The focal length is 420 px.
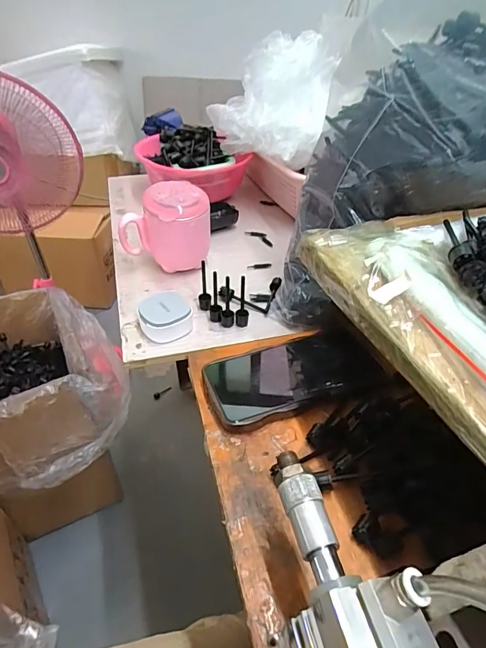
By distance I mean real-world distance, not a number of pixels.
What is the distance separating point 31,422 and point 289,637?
655 millimetres

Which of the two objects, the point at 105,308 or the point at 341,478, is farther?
the point at 105,308

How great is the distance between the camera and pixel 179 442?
125.6cm

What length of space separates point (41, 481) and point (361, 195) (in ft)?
2.40

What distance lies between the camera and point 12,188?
85.2cm

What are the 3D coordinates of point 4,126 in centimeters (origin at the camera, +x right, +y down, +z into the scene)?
(-48.3, -40.0, 84.6)

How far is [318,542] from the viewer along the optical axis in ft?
0.74

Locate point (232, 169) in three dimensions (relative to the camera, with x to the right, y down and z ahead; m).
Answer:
(-0.016, -0.237, 0.642)

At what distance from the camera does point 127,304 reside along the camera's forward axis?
495 mm

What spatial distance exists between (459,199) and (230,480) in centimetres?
30.7

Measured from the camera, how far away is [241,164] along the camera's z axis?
2.118 feet

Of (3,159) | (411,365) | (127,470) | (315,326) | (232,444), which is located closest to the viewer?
(411,365)

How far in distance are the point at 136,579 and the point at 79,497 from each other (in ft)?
1.03

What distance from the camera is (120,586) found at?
1024 mm

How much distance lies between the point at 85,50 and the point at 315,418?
1470 millimetres

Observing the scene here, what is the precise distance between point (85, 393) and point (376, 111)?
66.8cm

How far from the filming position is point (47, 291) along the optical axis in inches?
37.74

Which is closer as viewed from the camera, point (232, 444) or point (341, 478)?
point (341, 478)

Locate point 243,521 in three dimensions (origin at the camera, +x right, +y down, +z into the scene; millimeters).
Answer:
(1, 143, 303)

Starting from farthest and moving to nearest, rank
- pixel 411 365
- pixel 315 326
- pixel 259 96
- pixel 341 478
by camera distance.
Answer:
pixel 259 96
pixel 315 326
pixel 341 478
pixel 411 365

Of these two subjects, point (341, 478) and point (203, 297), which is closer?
point (341, 478)

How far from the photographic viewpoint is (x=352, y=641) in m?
0.17

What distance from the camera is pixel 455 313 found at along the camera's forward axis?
0.780ft
